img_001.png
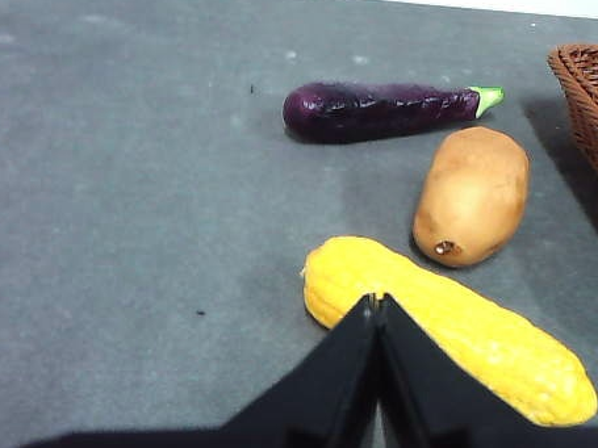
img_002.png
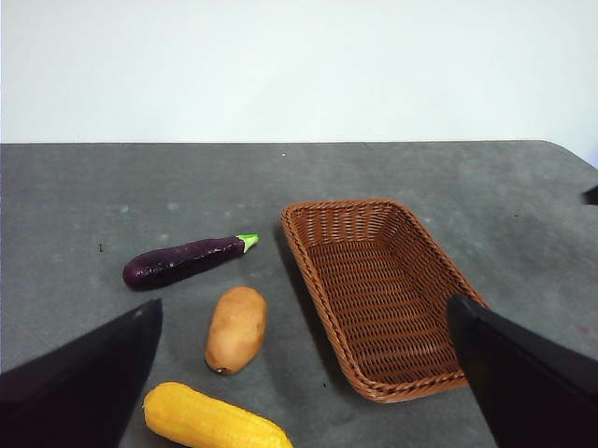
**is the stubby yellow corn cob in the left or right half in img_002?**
Left

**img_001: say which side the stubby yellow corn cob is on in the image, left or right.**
Right

